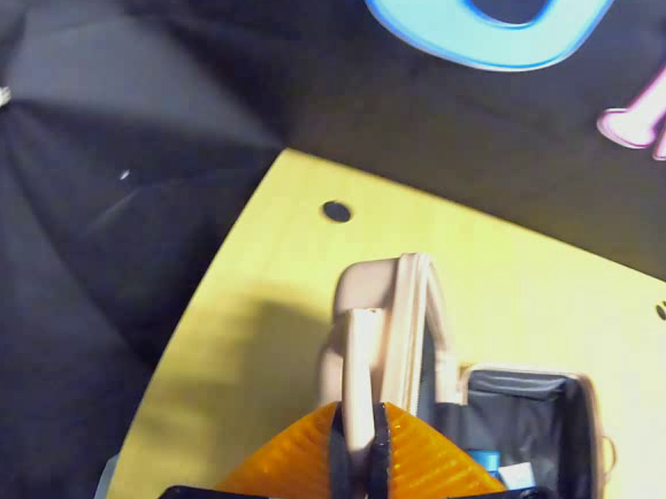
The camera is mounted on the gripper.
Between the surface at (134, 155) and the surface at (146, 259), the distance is 19.7 cm.
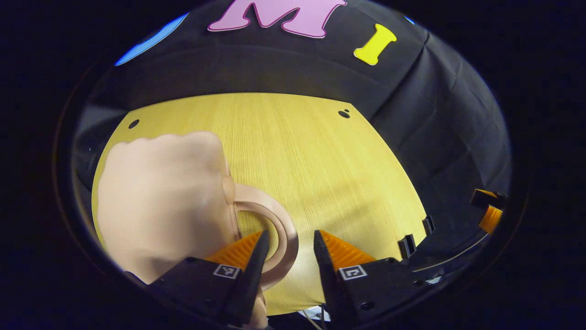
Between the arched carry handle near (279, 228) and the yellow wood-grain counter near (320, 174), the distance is 19.6 cm.
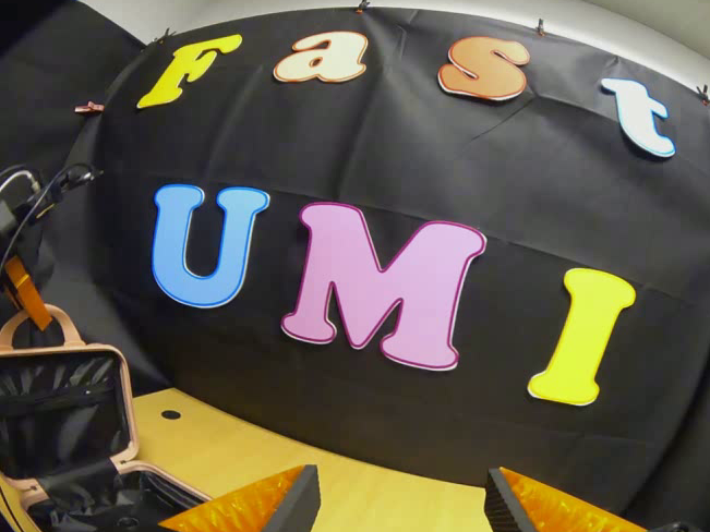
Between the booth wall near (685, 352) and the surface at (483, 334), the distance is 45.0 cm.
